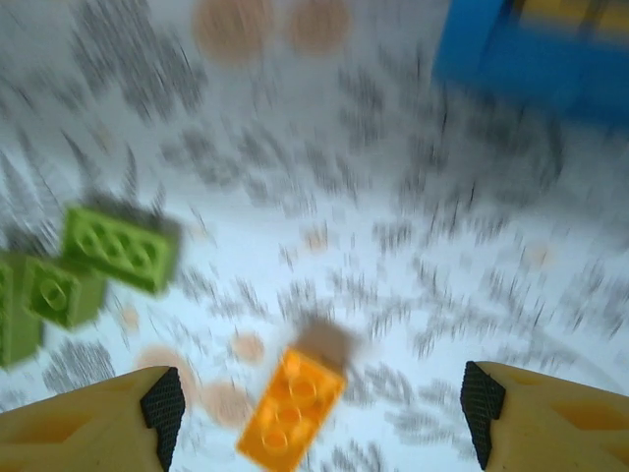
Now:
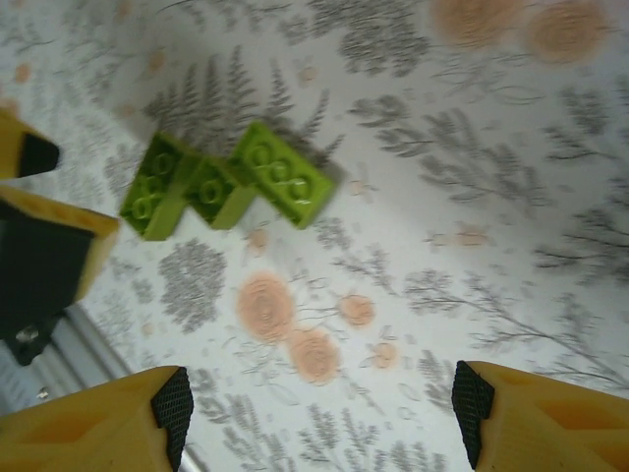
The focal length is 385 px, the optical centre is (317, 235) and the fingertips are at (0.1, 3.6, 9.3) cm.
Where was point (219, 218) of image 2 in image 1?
[74, 319]
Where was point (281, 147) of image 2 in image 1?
[109, 223]
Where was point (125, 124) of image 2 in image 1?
out of view
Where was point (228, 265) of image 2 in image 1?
[112, 355]
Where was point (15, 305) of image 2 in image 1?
out of view
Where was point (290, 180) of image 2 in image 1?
[131, 251]
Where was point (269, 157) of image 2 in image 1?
[101, 237]
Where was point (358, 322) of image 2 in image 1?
[253, 354]
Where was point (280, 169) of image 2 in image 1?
[117, 244]
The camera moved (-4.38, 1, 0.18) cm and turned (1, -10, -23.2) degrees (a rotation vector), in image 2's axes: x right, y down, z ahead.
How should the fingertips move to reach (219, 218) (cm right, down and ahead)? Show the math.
Same point in image 1: (74, 319)
Lens distortion: small
With the camera's turn undone = (74, 319) rotated by (-1, 10, 23.2) degrees = (145, 237)
Shift in x = 145 − 219 = -74 px
Pixels from centre = 145 − 317 = -172 px
Depth = (focal length × move right − pixels from centre × move ahead) / shift = (385 × (-4.38) − (-172) × 0.18) / (-74) = (-1686.3 − (-30.96)) / (-74) = -1655.34 / (-74) = 22.4 cm
Right of the camera = (x − centre x) × depth / focal length = (219 − 317) × 22.4 / 385 = -5.7 cm
Down from the camera = (y − centre y) × depth / focal length = (218 − 235) × 22.4 / 385 = -1.0 cm
From the fingertips = (right, down, depth) − fingertips = (-5.7, -1.0, 22.4) − (0.1, 3.6, 9.3) = (-5.8, -4.6, 13.1) cm
If I closed now, would that point be between the fingertips? no
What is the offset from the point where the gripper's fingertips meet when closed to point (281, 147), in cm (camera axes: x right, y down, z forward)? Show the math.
Same point in image 1: (109, 223)
Lens distortion: small
With the camera's turn undone = (109, 223) rotated by (-1, 10, 23.2) degrees = (206, 168)
Shift in x = 206 − 281 = -75 px
Pixels from centre = 206 − 317 = -111 px
Depth = (focal length × move right − pixels from centre × move ahead) / shift = (385 × (-4.38) − (-111) × 0.18) / (-75) = (-1686.3 − (-19.98)) / (-75) = -1666.32 / (-75) = 22.2 cm
Right of the camera = (x − centre x) × depth / focal length = (281 − 317) × 22.2 / 385 = -2.1 cm
Down from the camera = (y − centre y) × depth / focal length = (147 − 235) × 22.2 / 385 = -5.1 cm
From the fingertips = (right, down, depth) − fingertips = (-2.1, -5.1, 22.2) − (0.1, 3.6, 9.3) = (-2.2, -8.7, 12.9) cm
If I closed now, would that point be between the fingertips? no
